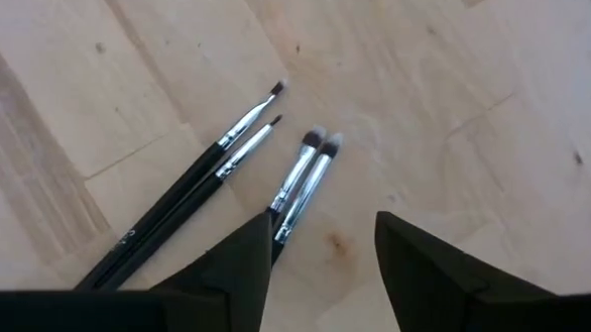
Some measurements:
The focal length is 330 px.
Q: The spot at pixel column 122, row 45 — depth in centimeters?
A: roughly 12.7cm
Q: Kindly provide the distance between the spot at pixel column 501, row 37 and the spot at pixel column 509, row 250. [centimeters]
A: roughly 10.2cm
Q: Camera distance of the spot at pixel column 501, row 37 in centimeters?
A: roughly 15.8cm
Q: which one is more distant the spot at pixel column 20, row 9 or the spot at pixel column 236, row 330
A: the spot at pixel column 20, row 9
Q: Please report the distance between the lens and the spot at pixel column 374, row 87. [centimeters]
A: roughly 14.6cm
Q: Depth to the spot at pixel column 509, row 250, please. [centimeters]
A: roughly 15.6cm
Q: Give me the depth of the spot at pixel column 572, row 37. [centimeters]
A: roughly 16.5cm
